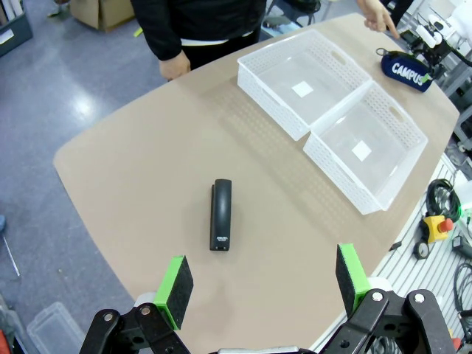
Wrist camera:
1. Please estimate the real-world length of the stapler seen at (x=220, y=215), taking its longest visible dimension.
around 115 millimeters
